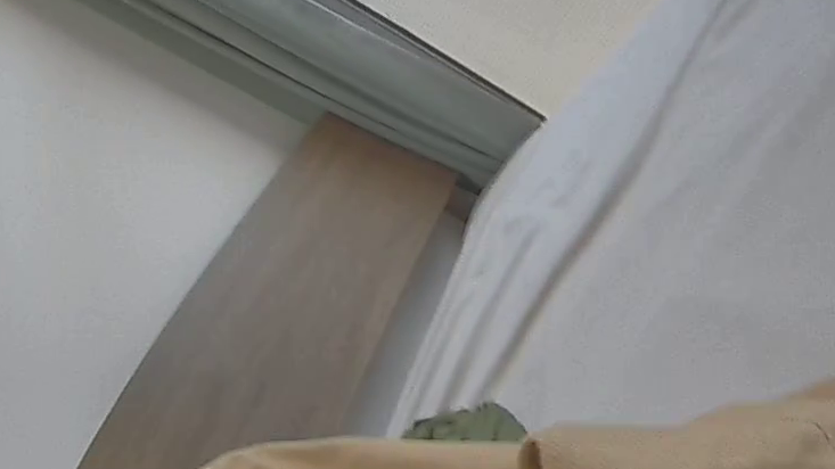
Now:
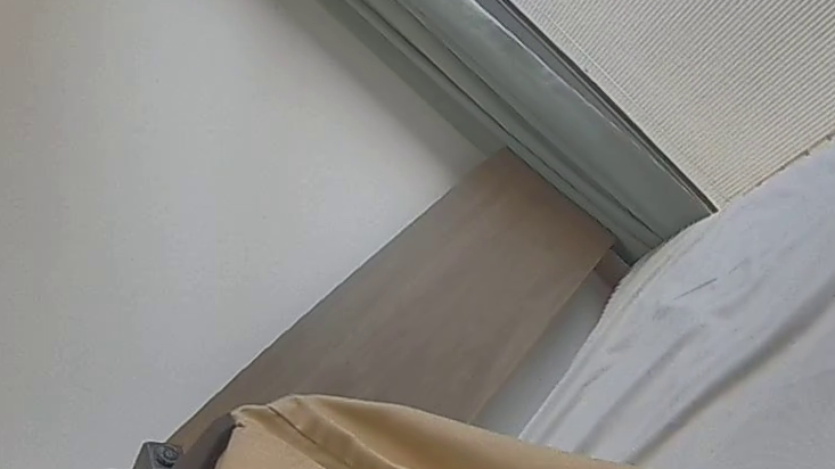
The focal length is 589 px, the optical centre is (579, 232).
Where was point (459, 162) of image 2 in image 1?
[284, 139]
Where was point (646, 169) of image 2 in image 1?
[471, 97]
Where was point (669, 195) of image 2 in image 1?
[499, 117]
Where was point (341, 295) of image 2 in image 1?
[195, 300]
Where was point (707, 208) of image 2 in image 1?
[537, 119]
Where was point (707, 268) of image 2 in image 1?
[544, 171]
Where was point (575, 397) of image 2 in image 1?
[450, 333]
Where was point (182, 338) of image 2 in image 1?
[51, 389]
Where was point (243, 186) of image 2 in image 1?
[72, 219]
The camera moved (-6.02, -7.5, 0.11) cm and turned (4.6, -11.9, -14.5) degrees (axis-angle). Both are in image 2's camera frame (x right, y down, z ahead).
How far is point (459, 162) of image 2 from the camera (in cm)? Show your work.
Same point in image 1: (284, 139)
Lens distortion: too large to triangulate
Depth by eye: about 157.6 cm
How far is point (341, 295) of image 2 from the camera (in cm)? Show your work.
Same point in image 1: (195, 300)
Lens distortion: too large to triangulate
Depth by eye: about 116.9 cm
